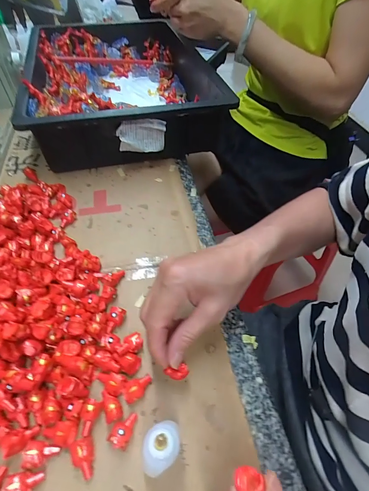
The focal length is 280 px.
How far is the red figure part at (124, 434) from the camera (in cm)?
22.1
